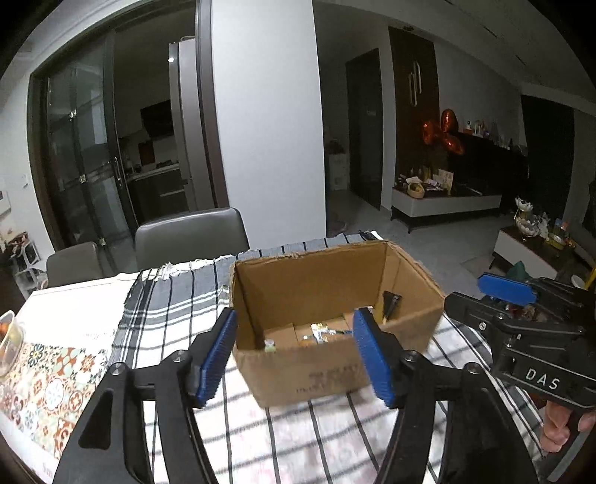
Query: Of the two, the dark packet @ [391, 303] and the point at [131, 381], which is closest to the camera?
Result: the point at [131, 381]
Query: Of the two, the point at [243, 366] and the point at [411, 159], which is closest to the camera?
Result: the point at [243, 366]
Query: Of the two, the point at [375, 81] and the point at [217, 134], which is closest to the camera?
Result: the point at [217, 134]
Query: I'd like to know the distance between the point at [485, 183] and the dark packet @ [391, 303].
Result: 10.9 ft
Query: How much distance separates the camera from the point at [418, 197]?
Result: 6.5 ft
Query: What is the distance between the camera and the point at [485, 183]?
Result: 7.4 ft
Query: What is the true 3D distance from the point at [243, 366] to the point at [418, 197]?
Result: 7.5 ft
